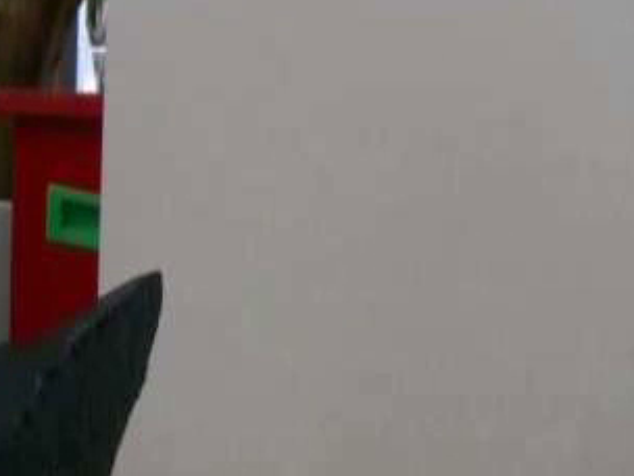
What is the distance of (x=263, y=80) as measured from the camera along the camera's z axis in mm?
444

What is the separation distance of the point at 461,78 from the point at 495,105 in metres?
0.024

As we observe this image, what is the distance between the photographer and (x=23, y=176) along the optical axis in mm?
648

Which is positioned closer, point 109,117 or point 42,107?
point 109,117

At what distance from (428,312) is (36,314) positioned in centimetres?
39.8

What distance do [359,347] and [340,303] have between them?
0.082 ft

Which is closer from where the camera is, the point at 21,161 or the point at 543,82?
the point at 543,82

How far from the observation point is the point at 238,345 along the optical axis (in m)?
0.462

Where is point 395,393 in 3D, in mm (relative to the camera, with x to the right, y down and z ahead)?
(53, 77, 440)

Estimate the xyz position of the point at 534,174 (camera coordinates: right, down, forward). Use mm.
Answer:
(136, -29, 410)

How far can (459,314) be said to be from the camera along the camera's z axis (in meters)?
0.426

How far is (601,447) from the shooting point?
0.411 meters

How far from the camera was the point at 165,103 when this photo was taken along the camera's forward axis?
0.460 m

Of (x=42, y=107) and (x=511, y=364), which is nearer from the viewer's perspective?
(x=511, y=364)

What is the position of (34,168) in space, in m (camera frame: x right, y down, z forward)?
(-0.256, -0.046, 0.643)

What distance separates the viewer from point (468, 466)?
43.2 centimetres

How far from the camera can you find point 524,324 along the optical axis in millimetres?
417

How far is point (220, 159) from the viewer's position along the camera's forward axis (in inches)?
17.89

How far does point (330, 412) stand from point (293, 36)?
0.185m

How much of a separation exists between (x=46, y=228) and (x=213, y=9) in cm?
28.8

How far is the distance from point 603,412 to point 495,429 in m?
0.069
